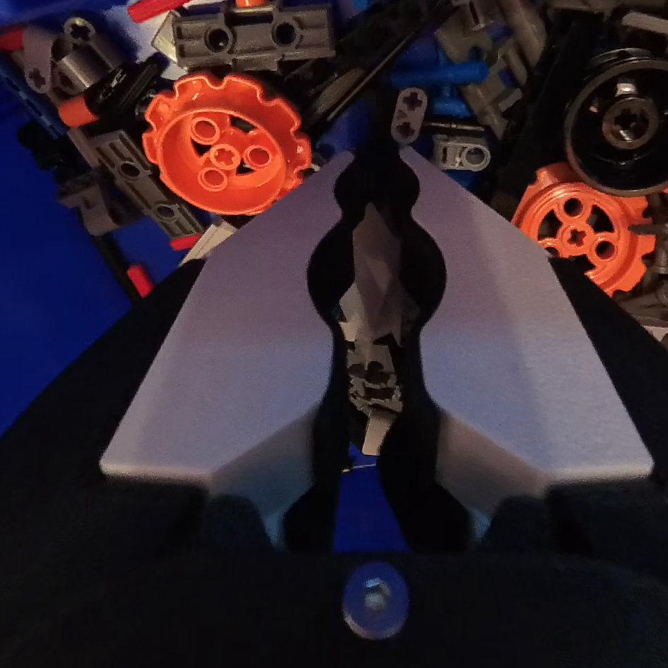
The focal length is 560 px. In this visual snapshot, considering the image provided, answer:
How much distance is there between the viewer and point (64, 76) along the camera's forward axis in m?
0.13

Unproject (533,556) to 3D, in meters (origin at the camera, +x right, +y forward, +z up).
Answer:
(0.019, 0.057, -0.019)

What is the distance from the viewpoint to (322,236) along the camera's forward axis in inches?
3.88

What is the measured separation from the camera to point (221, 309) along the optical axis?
0.09m

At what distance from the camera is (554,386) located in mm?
74

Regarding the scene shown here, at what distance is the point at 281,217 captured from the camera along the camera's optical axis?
0.340 ft

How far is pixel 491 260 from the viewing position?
92 mm

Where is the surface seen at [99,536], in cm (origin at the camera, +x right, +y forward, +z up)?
(-2.3, 6.6, -1.9)

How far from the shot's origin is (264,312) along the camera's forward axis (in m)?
0.09

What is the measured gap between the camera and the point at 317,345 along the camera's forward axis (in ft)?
0.27

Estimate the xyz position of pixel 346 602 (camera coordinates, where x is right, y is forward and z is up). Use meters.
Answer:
(0.002, 0.056, -0.022)

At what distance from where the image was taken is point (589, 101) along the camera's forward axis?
0.375 ft
